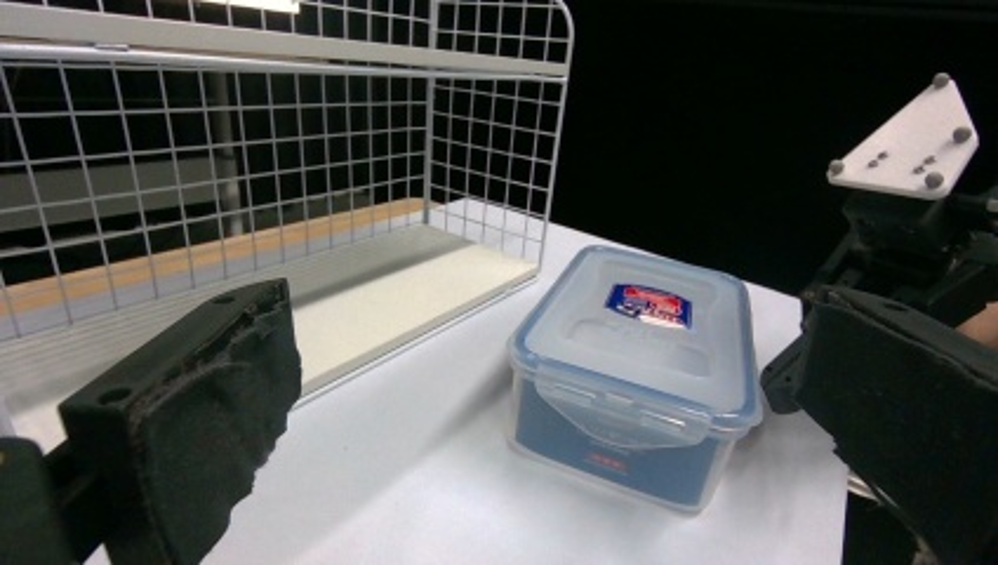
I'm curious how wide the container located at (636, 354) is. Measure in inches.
roughly 4.9 in
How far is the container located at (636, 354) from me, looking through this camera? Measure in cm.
27.2 cm, roughly.
